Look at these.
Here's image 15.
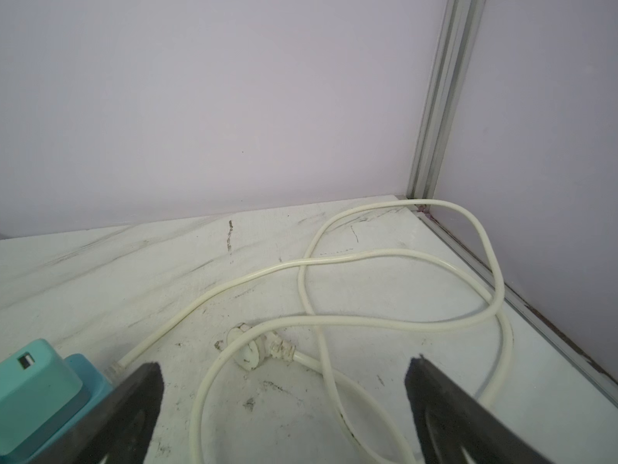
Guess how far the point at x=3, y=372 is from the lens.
It's about 0.124 meters away.
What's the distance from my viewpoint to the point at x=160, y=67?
It's about 0.320 meters away.
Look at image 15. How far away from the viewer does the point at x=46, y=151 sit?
That's 0.333 meters.
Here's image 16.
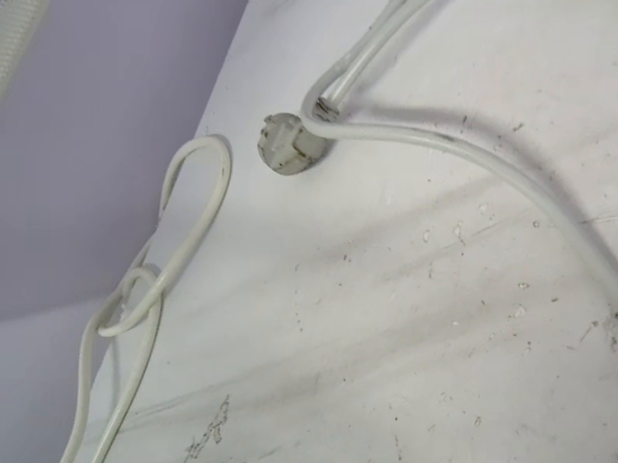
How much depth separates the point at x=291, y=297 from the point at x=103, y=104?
It's 0.208 meters deeper.
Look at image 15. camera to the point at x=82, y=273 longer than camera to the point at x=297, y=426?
Yep
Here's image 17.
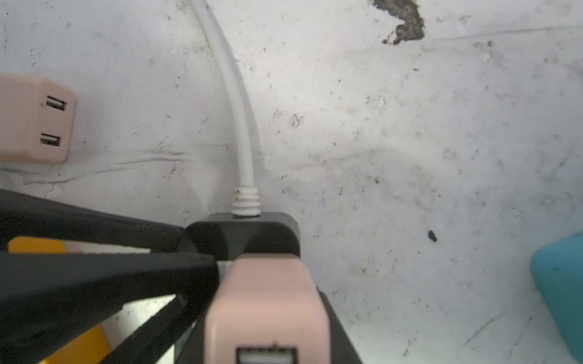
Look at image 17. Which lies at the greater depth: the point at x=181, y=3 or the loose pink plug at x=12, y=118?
Farther: the point at x=181, y=3
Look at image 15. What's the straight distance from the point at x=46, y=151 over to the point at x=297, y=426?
About 0.461 meters, straight-line.
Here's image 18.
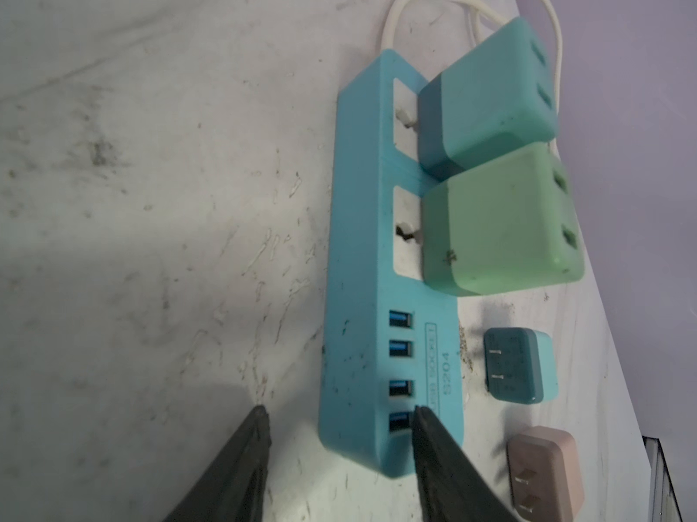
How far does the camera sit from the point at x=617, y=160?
Roughly 0.413 meters.
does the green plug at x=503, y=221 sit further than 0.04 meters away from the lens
Yep
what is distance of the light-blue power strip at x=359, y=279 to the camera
Its depth is about 0.110 meters.
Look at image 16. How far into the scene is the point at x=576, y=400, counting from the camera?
It's about 0.170 meters away.
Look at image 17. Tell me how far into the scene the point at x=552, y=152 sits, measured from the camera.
Depth: 0.138 meters.
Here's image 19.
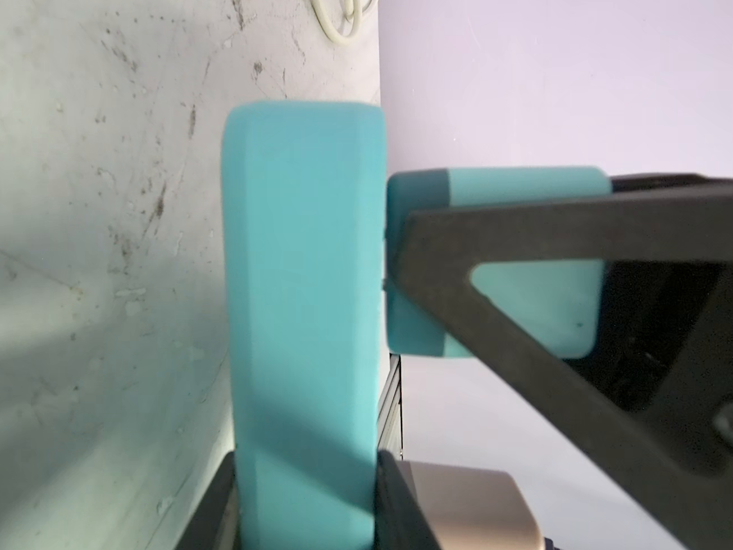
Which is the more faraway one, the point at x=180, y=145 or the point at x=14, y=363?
Farther: the point at x=180, y=145
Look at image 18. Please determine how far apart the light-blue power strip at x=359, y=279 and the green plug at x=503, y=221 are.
I'd say 0.052 meters.
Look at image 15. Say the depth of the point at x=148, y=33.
About 0.301 meters from the camera.
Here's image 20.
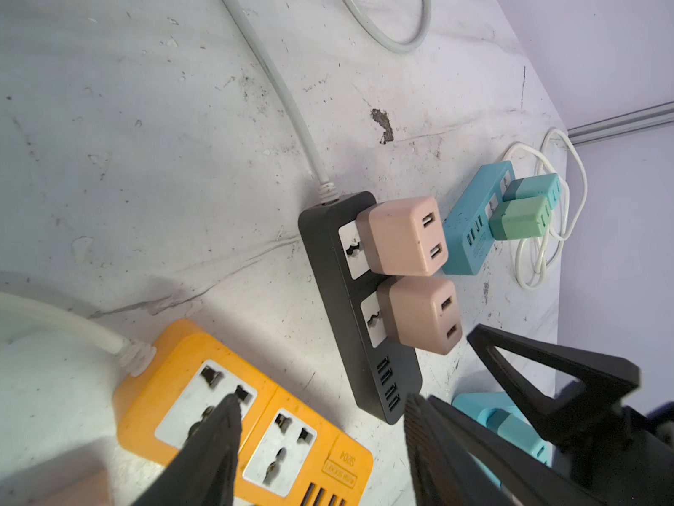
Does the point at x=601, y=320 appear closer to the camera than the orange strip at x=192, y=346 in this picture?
Nope
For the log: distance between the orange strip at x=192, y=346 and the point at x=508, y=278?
About 0.447 meters, straight-line.
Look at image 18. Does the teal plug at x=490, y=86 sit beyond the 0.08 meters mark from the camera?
Yep
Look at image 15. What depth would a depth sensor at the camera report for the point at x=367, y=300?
Estimated at 0.278 meters.
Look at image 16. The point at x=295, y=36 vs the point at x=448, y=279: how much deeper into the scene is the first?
Just about 0.206 meters.
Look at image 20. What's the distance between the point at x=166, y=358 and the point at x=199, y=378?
I get 0.017 meters.
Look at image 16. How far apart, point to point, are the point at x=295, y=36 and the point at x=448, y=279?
Around 0.269 meters.
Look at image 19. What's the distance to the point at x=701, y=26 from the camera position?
I'd say 0.493 meters.
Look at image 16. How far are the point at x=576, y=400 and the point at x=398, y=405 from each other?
Approximately 0.086 meters.
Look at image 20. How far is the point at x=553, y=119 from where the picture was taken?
The camera is 0.585 meters from the point at x=553, y=119.
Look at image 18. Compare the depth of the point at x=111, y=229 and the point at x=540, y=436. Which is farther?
The point at x=540, y=436.
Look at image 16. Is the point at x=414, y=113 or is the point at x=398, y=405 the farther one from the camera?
Looks like the point at x=414, y=113.
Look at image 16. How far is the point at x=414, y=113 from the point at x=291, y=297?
The distance is about 0.122 meters.
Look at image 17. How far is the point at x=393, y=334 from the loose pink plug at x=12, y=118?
Around 0.201 meters.
